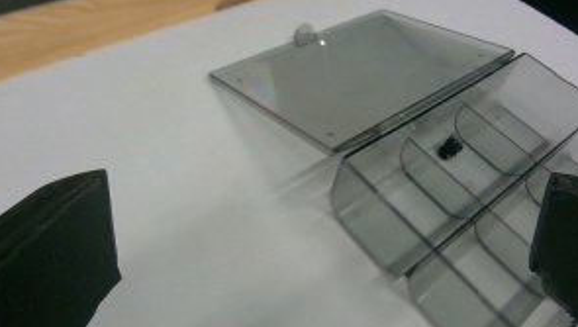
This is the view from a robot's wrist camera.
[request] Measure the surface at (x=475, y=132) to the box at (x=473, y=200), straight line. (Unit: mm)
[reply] approximately 79 millimeters
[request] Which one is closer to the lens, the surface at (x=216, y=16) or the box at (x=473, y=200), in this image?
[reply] the box at (x=473, y=200)
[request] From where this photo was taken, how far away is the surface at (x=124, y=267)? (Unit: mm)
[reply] approximately 210 millimeters
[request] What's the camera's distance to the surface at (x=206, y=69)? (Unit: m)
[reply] approximately 0.308 meters
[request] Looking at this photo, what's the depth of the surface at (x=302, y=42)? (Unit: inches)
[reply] approximately 13.3 inches
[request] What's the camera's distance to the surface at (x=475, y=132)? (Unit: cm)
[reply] approximately 30.6 centimeters
